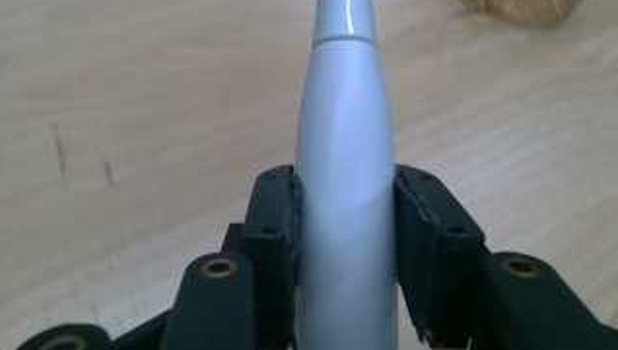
### Depth estimate for the white toothbrush handle at (344,185), please. Tell me briefly.
Estimated at 0.090 m.

### is the camera less than 0.33 m away from the surface at (609,76)
(Y/N)
Y.

### Quick one: depth of the surface at (453,98)? Tell me briefly.
Estimated at 0.244 m.

### Can you tell how far the surface at (585,327) is from the camera? Answer in a sentence.
It's about 0.055 m away.

### please estimate depth for the surface at (265,263)
Tell me briefly.
Close to 0.072 m.

### Order the surface at (547,236) and the surface at (488,107) by distance to the camera: which is closest? Tell me briefly.
Closer: the surface at (547,236)

